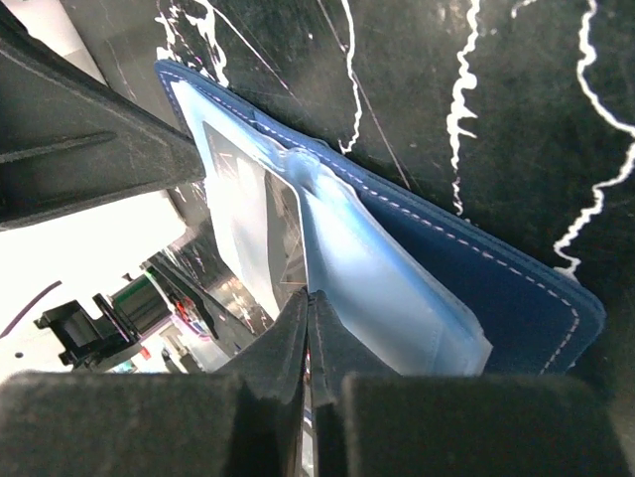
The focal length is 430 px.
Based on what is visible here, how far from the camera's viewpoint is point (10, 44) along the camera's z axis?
0.132 m

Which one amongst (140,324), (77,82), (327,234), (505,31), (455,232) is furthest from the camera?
(140,324)

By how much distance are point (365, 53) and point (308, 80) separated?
0.022 metres

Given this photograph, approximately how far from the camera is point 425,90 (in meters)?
0.082

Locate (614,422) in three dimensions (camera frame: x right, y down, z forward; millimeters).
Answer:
(67, 41, 96)

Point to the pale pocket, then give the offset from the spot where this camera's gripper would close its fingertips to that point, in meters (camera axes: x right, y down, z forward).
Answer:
[388,288], offset (0.022, -0.007, -0.036)

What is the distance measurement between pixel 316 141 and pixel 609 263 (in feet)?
0.235

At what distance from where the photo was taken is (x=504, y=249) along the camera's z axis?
0.285ft

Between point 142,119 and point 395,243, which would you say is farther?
point 142,119

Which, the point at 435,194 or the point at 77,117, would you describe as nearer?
the point at 435,194

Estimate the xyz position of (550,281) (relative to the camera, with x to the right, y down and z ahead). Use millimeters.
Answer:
(44, 8, 82)

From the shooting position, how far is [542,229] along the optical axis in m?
0.080

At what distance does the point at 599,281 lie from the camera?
0.254 ft

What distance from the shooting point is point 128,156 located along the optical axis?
160 mm

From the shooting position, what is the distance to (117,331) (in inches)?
18.32

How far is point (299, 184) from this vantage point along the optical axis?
125 mm

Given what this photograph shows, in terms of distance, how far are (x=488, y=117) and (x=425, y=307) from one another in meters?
0.049

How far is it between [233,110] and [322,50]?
0.161 ft
